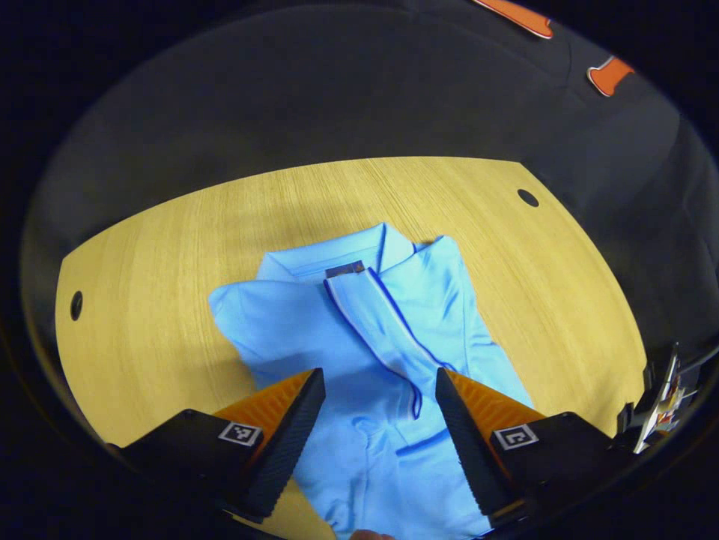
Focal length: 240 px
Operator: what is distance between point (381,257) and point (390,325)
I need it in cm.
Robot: 8.0 centimeters
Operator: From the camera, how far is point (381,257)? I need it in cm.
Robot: 23.5 centimeters
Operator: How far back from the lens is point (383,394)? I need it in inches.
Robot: 6.7 inches
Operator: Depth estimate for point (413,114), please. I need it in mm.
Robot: 266 millimeters
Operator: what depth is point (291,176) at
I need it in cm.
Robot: 31.9 centimeters
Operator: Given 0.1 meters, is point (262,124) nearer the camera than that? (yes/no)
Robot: no
